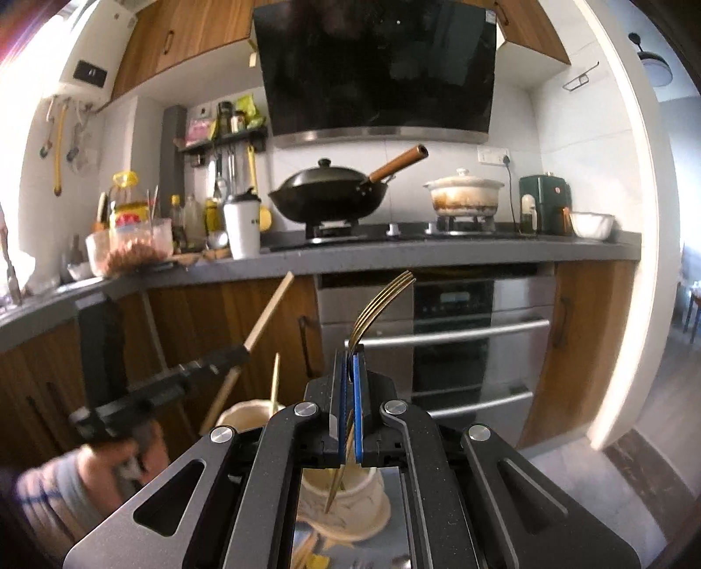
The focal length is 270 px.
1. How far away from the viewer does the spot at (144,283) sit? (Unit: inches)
20.9 inches
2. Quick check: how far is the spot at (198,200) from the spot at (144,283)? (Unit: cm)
64.5 centimetres
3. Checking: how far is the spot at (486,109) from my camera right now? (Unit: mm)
807 millimetres
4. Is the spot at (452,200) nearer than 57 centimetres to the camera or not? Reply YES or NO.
NO
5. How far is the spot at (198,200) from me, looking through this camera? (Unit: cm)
102.2 centimetres
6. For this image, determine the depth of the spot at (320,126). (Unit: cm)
91.3 centimetres
